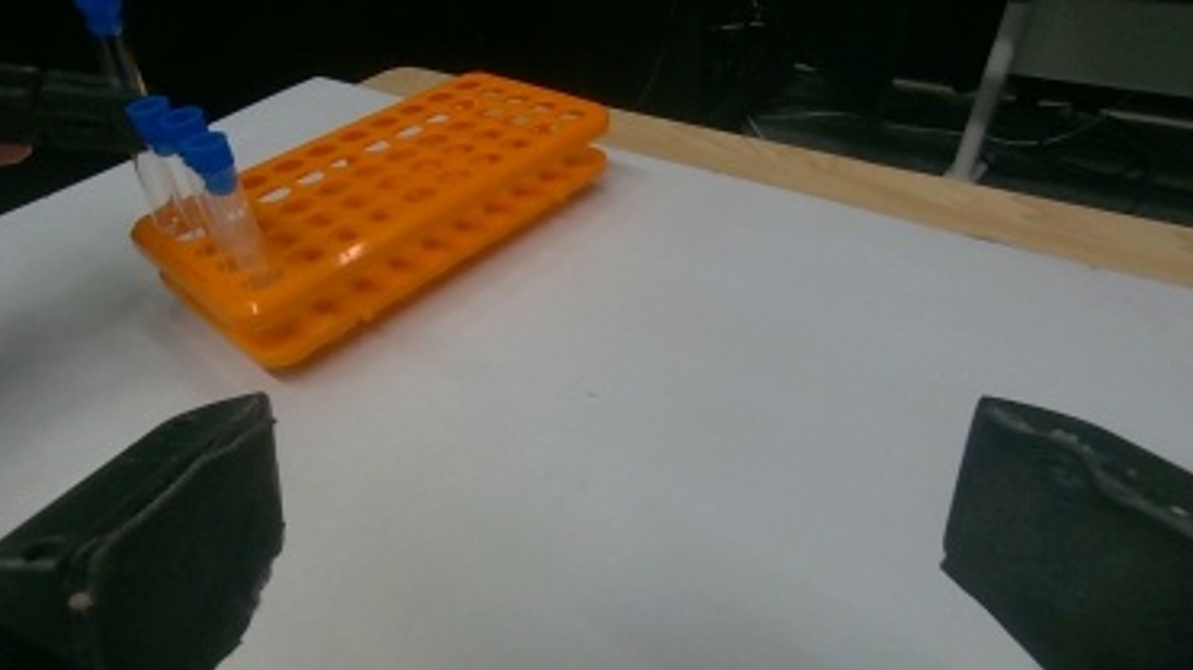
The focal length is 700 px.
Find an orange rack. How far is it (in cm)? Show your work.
Pixel: (383, 200)
Edge pixels: (191, 304), (604, 113)
Size in pixels = √((604 - 191)² + (304 - 113)²) = 455 px
True size ≈ 24.1 cm
Distance from the camera = focal length × true size / size in pixels = 700 × 24.1 / 455 = 37.1 cm
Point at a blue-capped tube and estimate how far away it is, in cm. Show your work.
Pixel: (232, 226)
Edge pixels: (201, 137), (250, 276)
Size in pixels = √((250 - 201)² + (276 - 137)²) = 147 px
True size ≈ 5.8 cm
Distance from the camera = focal length × true size / size in pixels = 700 × 5.8 / 147 = 27.6 cm
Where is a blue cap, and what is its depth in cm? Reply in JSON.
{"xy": [203, 152], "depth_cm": 25.4}
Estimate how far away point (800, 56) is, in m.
1.970
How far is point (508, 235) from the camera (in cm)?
39.9
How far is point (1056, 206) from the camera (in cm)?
40.6
